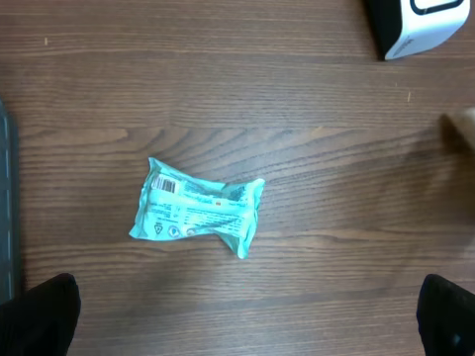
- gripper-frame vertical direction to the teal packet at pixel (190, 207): Down
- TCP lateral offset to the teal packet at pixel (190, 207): Left 5 cm
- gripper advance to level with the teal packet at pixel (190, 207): 21 cm
